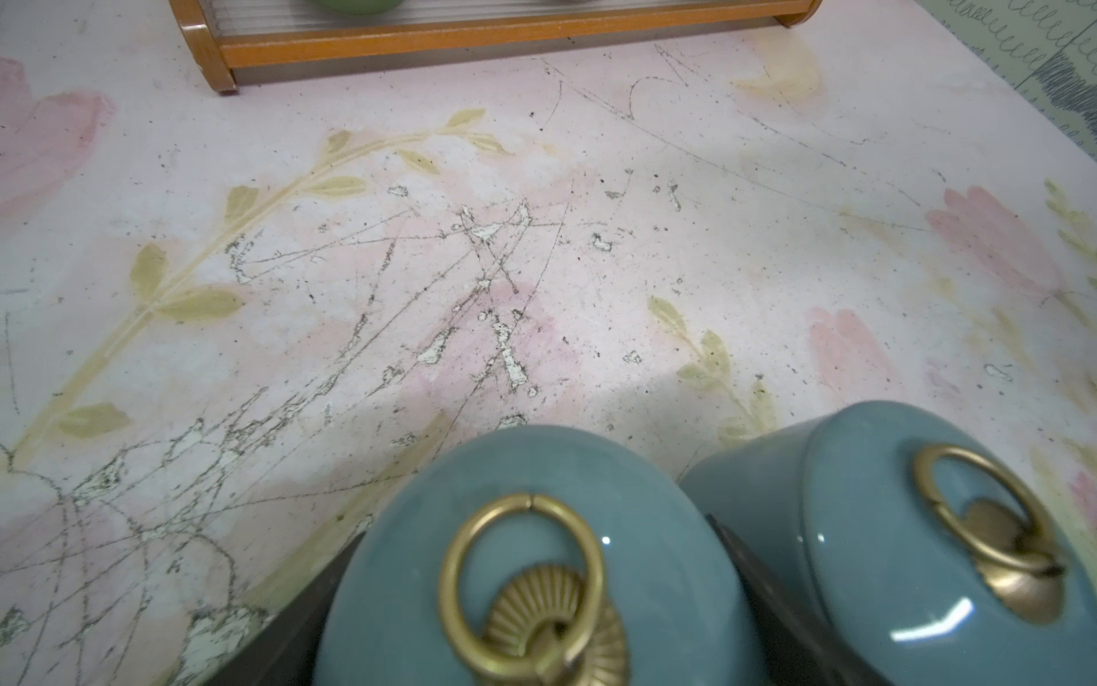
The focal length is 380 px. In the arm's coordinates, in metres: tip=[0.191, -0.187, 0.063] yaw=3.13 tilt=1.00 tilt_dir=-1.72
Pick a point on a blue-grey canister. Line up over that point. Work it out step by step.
Blue-grey canister: pixel (641, 534)
Going straight down, the gripper lands at: (541, 551)
Offset right in the image ≈ 0.012 m
Offset up in the image ≈ 0.002 m
Image right, in the arm's axes = (cos(yaw), sin(yaw)) = (cos(3.13), sin(3.13)) = (-1.000, 0.012)
Image up, in the arm's axes = (-sin(yaw), cos(yaw)) = (-0.012, -1.000)
Move = offset right · image right + offset up · image up = 0.012 · (-1.000, 0.012) + 0.002 · (-0.012, -1.000) = (-0.012, -0.002) m
Goal = tip + move = (0.191, -0.187) + (-0.012, -0.002) = (0.179, -0.189) m
Distance to move = √((-0.012)² + (-0.002)²) = 0.012 m
Lined up to begin with (within 0.02 m)? 0.012 < 0.02, so yes
